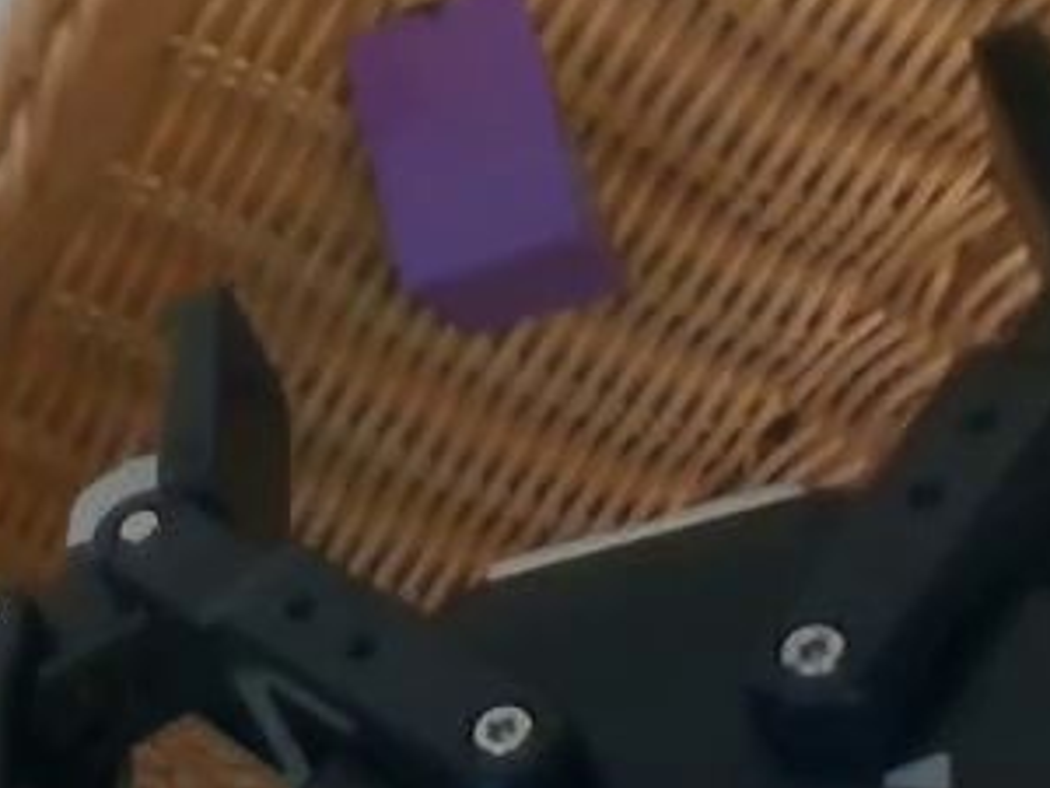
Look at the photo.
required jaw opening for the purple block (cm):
3.0
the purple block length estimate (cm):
5.1
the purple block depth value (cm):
33.0
